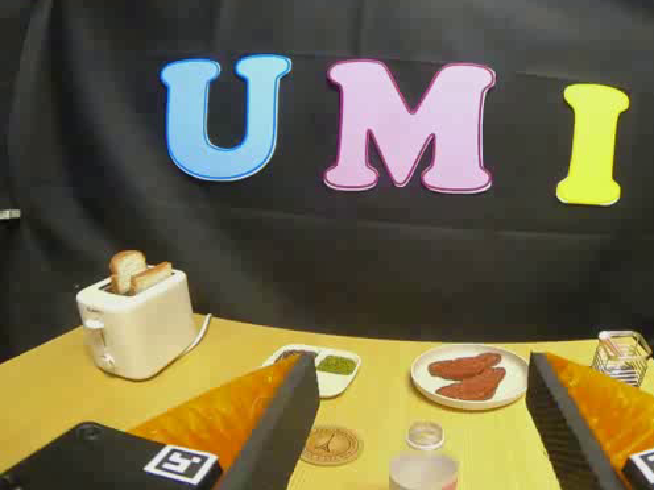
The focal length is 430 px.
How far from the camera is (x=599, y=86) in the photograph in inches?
28.97

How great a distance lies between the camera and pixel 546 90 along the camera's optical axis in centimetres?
76.2

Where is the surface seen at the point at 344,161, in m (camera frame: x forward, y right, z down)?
(0.869, 0.033, -0.195)

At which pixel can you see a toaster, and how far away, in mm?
(136, 324), 627 mm

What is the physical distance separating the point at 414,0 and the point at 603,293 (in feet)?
2.864

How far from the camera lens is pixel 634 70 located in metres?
0.709

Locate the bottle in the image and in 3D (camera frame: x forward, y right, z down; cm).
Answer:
(422, 480), at (30.7, 6.3, 23.0)

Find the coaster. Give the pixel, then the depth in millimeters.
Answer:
[331,445], 484 millimeters

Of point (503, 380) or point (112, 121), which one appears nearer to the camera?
point (503, 380)

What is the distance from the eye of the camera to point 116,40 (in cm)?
90.6

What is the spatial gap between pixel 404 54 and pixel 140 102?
633 millimetres

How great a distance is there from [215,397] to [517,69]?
90.0 centimetres

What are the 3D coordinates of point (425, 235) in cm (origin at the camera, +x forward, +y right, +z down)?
(87.4, 20.1, -2.2)

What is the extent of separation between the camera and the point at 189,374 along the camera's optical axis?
0.692 metres

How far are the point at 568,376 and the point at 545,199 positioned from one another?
0.807 meters

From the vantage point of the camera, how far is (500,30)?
0.750 metres

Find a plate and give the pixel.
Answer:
[471, 403]

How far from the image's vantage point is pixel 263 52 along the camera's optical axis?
2.783 feet

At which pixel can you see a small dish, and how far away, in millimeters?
[331,368], 701 millimeters

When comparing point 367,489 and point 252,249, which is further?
point 252,249

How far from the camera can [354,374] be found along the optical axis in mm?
668

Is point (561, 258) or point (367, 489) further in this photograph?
point (561, 258)

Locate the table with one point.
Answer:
(12,410)
